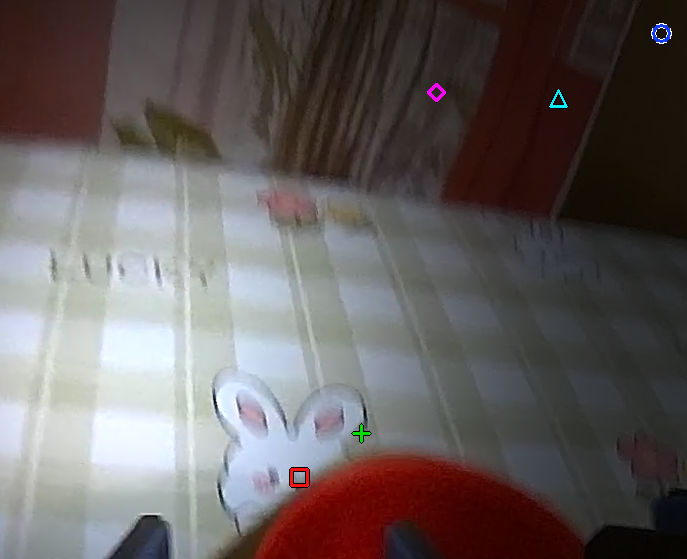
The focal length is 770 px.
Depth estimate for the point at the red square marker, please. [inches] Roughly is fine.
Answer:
13 inches
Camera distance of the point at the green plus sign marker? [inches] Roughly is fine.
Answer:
14 inches
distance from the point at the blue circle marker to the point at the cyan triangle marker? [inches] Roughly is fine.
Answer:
5 inches
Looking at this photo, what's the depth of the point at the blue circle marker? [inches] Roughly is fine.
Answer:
25 inches
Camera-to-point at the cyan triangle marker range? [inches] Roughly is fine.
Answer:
24 inches
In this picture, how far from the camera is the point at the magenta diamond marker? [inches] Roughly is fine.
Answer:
24 inches
